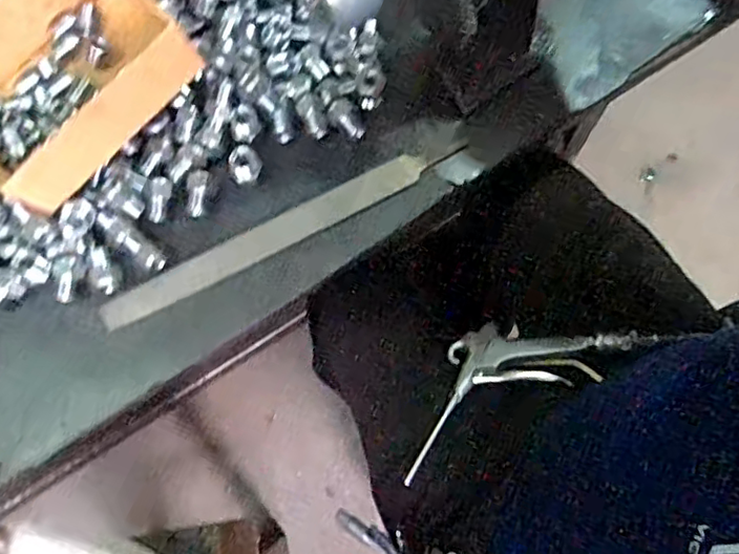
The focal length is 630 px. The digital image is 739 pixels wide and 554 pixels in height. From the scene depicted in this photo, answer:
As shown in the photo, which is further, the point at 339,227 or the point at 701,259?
the point at 701,259

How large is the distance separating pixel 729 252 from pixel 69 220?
1.161 metres

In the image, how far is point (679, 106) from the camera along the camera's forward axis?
109.3cm

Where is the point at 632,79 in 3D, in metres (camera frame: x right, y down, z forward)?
(0.220, -0.166, 0.530)

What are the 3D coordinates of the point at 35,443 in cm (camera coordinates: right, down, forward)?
(-22.9, 11.4, 43.3)

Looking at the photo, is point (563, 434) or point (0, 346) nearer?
point (0, 346)

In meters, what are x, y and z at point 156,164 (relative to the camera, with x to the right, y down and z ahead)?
(-0.157, -0.083, 0.467)

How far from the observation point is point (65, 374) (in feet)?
1.459

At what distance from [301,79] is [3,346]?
29.0 cm

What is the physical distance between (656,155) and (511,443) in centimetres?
82.4

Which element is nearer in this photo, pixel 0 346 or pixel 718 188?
pixel 0 346

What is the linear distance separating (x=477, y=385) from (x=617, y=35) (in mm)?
323

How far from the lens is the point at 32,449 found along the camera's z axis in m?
0.432

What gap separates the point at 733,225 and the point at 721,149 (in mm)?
149

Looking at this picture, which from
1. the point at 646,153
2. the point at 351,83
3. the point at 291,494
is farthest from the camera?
the point at 646,153

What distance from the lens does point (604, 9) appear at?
0.523 metres

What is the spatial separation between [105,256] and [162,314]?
56mm

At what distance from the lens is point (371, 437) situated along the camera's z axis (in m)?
0.580

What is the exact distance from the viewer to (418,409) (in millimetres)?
589

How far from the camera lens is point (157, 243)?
461 mm

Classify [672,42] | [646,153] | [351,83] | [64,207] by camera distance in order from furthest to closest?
[646,153], [672,42], [351,83], [64,207]

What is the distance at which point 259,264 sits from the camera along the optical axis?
0.473 meters

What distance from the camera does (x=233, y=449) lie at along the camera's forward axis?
3.195ft
